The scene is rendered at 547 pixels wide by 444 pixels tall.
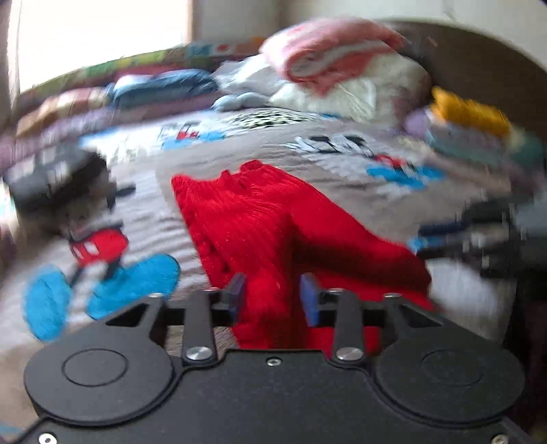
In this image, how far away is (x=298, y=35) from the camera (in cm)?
90.4

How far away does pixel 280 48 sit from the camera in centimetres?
93.7

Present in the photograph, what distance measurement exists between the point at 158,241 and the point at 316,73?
36.48 inches

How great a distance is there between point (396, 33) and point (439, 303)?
1.167 m

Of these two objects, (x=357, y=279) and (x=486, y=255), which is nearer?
(x=486, y=255)

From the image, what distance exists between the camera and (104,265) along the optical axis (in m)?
0.248

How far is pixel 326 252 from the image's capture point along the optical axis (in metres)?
0.240

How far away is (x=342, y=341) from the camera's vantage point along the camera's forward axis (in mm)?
68

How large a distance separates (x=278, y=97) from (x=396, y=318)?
3.830 ft

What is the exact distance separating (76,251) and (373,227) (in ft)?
1.318

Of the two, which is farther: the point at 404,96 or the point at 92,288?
the point at 404,96

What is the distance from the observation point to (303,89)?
3.215ft

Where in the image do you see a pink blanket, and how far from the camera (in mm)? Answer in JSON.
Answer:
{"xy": [328, 51], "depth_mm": 859}

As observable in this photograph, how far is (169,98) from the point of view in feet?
3.534

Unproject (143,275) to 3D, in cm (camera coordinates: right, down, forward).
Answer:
(-13.9, 5.9, 23.9)

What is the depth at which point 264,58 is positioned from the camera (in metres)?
1.222

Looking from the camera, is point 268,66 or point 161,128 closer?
point 161,128

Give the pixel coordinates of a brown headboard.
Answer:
[479,61]

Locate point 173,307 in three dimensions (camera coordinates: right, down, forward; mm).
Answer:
(-40, 34, 90)
